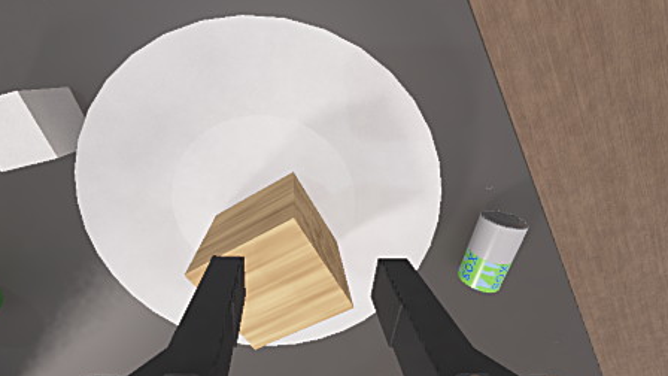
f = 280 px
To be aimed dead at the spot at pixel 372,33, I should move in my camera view up.
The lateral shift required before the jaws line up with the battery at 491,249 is one hundred twenty-three millimetres right.
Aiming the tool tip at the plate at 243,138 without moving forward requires thirty-three millimetres left and twenty-seven millimetres up.
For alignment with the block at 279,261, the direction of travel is left.
